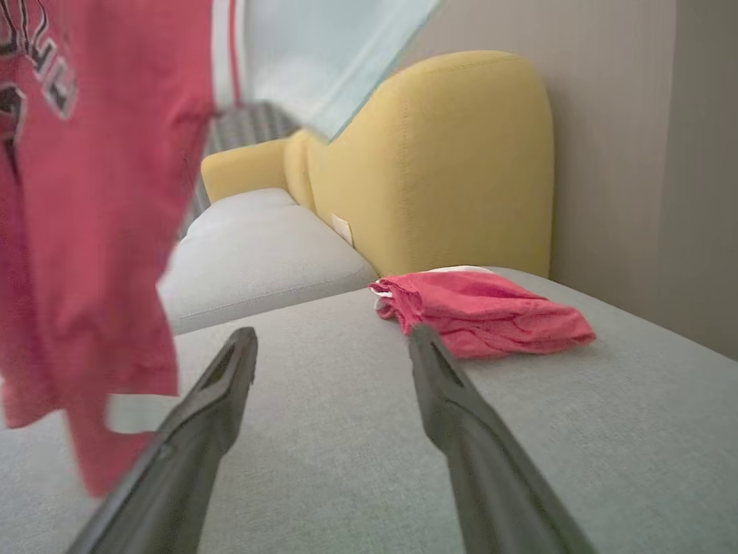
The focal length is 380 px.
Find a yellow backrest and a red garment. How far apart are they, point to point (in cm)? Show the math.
Yellow backrest: pixel (431, 174), depth ≈ 62.3 cm
Red garment: pixel (493, 320), depth ≈ 32.2 cm
Gap in the image plane ≈ 23.3 cm
Depth gap = 62.3 − 32.2 = 30.1 cm
Distance = √(gap in the image plane² + depth gap²) = √(23.3² + 30.1²) = 38.1 cm
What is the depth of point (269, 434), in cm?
28.5
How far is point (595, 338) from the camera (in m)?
0.309
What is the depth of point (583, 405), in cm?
26.3
